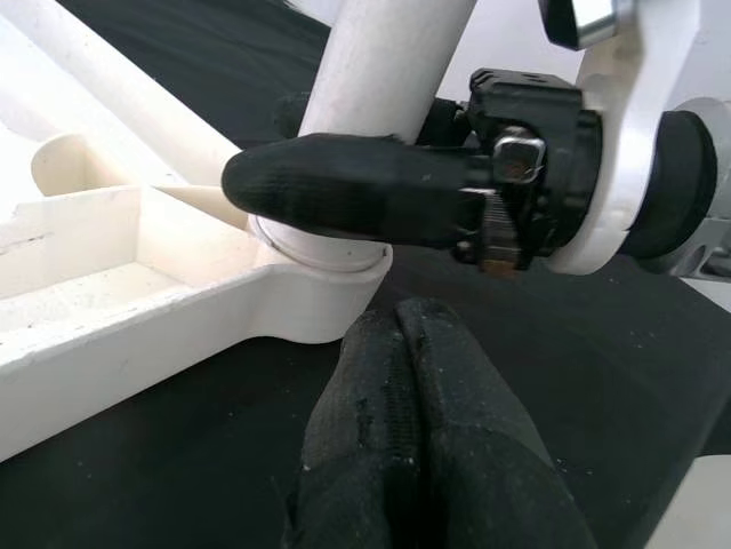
the corner socket at (326,268) depth (from camera) (centimetres)	18
the spot at (9,370) depth from viewpoint (centimetres)	11
the spot at (239,424) distance to camera (centimetres)	17
the spot at (613,384) camera distance (centimetres)	28
camera range gap the spot at (556,366) over the spot at (283,376) (centimetres)	8
sensor-to-spot at (695,345) distance (centimetres)	36
measured distance the spot at (695,345) to the corner socket at (326,268) (centimetres)	33
